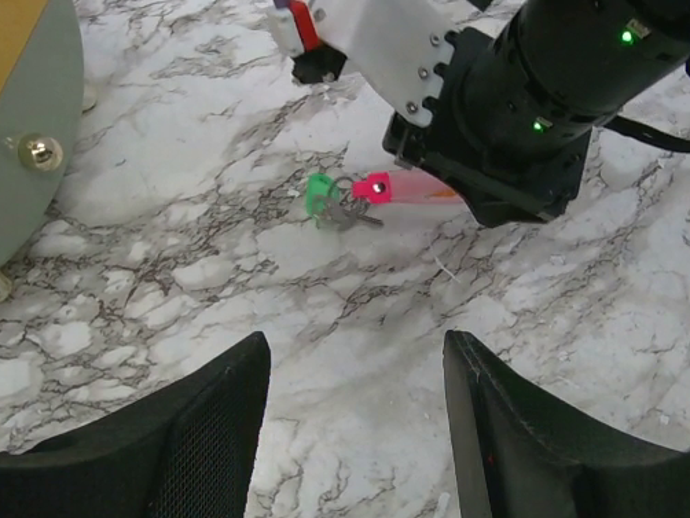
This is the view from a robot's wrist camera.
Given pixel x=257, y=389 and pixel x=125, y=74, return the one farther from the camera. Answer: pixel x=125, y=74
Can you tell me whether pixel x=561, y=342 or pixel x=94, y=437 is closer to the camera? Answer: pixel x=94, y=437
Guess how far pixel x=381, y=107 is from the lens. I need it in cm. No need to be exact. Leave out the unit. Answer: 42
What depth does the camera see pixel x=345, y=162 at, in cm? No need to be exact. Leave out the unit. Answer: 40
